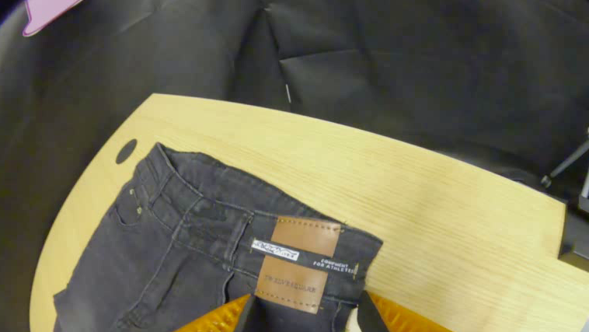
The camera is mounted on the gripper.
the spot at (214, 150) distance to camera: 261 mm
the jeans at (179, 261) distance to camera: 179 mm
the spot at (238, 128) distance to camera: 272 mm
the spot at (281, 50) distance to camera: 687 mm
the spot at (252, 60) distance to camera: 644 mm
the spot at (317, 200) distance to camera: 185 mm
